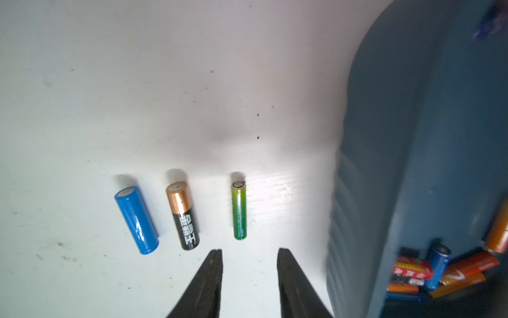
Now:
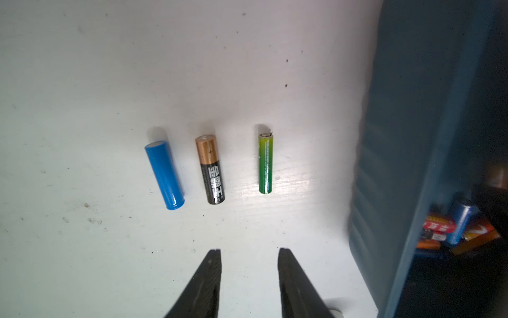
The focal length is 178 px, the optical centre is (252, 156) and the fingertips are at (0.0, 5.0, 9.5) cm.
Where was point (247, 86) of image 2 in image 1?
[218, 138]
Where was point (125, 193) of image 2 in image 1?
[99, 233]
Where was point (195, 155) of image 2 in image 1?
[169, 200]
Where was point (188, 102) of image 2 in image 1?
[159, 151]
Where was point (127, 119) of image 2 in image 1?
[97, 166]
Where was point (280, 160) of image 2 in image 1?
[255, 205]
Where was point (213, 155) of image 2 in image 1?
[184, 205]
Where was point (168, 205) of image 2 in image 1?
[141, 250]
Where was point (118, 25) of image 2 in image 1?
[85, 79]
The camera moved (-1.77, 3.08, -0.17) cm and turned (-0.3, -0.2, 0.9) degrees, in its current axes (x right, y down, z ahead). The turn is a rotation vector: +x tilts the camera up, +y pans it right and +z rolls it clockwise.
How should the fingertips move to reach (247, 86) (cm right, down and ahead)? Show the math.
In image 1: (218, 138)
Lens distortion: small
With the camera's turn undone = (218, 138) rotated by (0.3, 0.2, -0.9) degrees = (218, 138)
Shift in y = 138 - 86 = 52 px
Pixels from centre = 138 - 156 = -18 px
Depth = (focal length * move down - pixels from centre * move ahead) / shift = (178 * 3.08 - (-18) * (-0.17)) / 52 = (548.24 - 3.06) / 52 = 545.18 / 52 = 10.5 cm
Right of the camera ≈ -0.3 cm
Down from the camera ≈ -3.9 cm
Offset = (right, down, depth) - fingertips = (-0.3, -3.9, 10.5) - (0.0, 5.0, 9.5) = (-0.3, -8.9, 1.0) cm
Between the fingers? no
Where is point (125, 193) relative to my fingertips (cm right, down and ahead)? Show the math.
In image 1: (99, 233)
Lens distortion: small
With the camera's turn undone = (99, 233) rotated by (0.3, 0.2, -0.9) degrees = (102, 234)
Shift in y = 234 - 193 = 41 px
Pixels from centre = 234 - 156 = 78 px
Depth = (focal length * move down - pixels from centre * move ahead) / shift = (178 * 3.08 - 78 * (-0.17)) / 41 = (548.24 - (-13.26)) / 41 = 561.5 / 41 = 13.7 cm
Right of the camera ≈ -9.7 cm
Down from the camera ≈ 2.6 cm
Offset = (right, down, depth) - fingertips = (-9.7, 2.6, 13.7) - (0.0, 5.0, 9.5) = (-9.7, -2.4, 4.2) cm
Between the fingers? no
